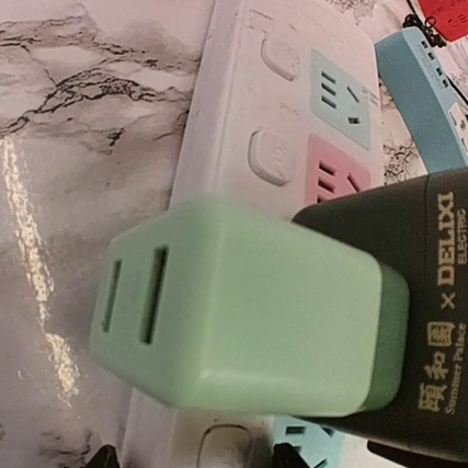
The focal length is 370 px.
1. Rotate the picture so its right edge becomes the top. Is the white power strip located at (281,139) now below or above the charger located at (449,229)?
below
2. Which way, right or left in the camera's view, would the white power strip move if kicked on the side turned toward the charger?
left
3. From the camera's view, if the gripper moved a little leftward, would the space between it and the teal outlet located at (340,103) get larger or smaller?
larger
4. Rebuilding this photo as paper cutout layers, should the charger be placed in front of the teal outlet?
yes
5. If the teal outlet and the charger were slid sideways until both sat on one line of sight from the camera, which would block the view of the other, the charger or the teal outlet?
the charger
